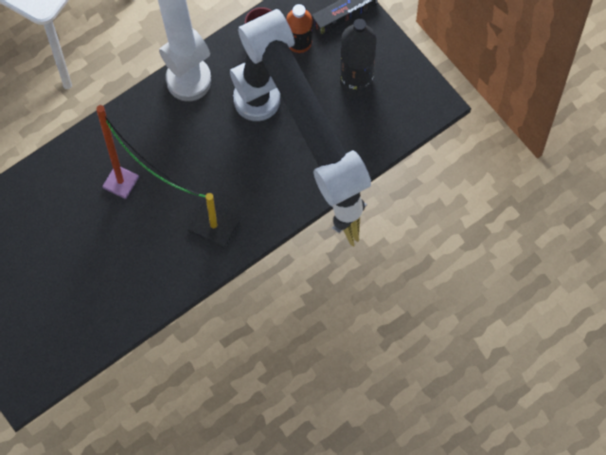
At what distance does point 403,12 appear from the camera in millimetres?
5211

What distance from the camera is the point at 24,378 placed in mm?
3945

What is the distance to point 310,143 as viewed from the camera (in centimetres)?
366.5

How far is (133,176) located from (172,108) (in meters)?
0.223

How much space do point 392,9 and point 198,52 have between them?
131.2cm

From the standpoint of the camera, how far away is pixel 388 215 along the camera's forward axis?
16.241ft

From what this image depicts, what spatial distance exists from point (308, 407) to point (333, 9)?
1.199 meters

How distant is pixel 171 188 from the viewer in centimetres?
413.1

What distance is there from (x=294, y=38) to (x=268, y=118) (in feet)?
0.722

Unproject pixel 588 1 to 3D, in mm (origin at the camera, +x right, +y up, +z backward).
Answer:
(730, 578, -4101)

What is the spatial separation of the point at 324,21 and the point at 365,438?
124.7cm

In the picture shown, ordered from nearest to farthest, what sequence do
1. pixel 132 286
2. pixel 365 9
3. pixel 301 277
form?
pixel 132 286
pixel 365 9
pixel 301 277

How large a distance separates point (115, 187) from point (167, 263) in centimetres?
24.6

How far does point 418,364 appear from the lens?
4774mm

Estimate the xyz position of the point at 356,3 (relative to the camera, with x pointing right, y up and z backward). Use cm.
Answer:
(14.3, 59.9, -428.5)

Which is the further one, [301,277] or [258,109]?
[301,277]

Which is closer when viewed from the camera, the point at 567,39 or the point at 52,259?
the point at 52,259

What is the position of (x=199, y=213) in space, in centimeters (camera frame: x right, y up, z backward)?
(-26.4, 3.5, -408.8)

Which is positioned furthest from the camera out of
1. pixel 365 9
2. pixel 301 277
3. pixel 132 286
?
pixel 301 277

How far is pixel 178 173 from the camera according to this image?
4.145 meters

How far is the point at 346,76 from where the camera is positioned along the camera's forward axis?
414.3 cm

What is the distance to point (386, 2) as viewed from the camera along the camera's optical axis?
5226 millimetres
